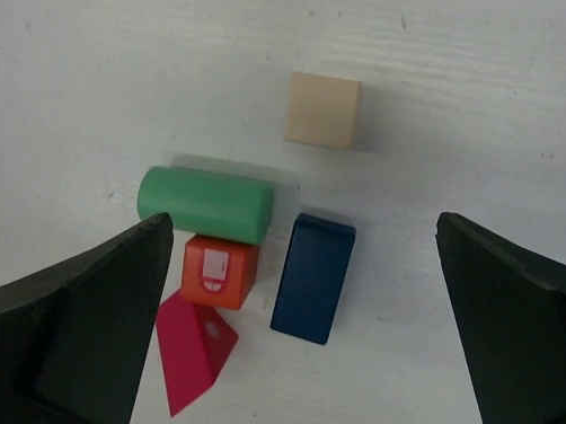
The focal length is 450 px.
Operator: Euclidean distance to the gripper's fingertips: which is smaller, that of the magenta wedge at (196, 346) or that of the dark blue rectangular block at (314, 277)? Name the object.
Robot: The dark blue rectangular block
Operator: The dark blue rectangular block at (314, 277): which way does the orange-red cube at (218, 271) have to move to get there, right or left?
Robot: Right
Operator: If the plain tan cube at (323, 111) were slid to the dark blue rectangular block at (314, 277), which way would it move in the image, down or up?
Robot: Down
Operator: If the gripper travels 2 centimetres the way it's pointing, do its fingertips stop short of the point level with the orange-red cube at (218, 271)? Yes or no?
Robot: No
